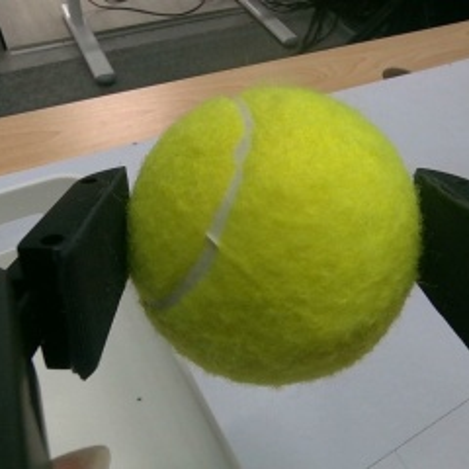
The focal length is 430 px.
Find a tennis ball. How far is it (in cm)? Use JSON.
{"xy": [274, 219], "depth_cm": 7.9}
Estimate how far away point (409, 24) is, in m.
1.625
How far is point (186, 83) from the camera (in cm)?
47.9
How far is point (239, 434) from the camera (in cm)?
24.3
